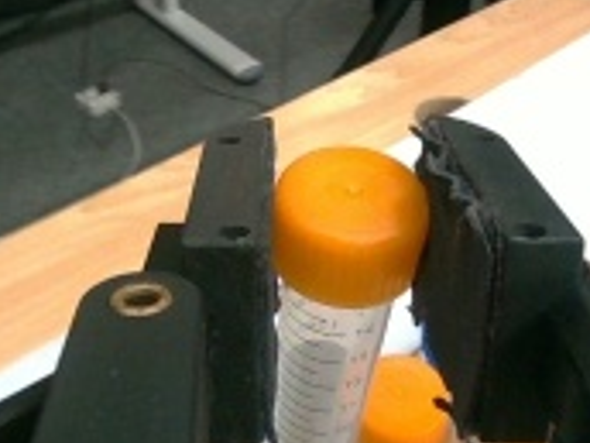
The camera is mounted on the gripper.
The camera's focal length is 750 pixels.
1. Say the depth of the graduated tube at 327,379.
10.8 cm
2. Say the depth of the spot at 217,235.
7.8 cm
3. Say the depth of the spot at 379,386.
16.3 cm
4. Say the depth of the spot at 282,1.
197.4 cm
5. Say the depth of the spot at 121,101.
161.2 cm
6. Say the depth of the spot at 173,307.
6.9 cm
